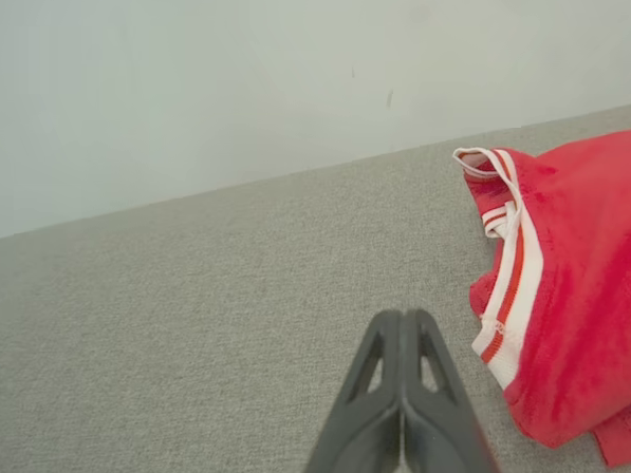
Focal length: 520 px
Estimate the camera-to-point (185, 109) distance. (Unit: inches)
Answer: 25.1 inches
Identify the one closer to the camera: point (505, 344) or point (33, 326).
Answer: point (505, 344)
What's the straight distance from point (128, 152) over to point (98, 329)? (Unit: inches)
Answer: 15.8 inches
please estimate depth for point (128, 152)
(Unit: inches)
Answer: 26.9 inches
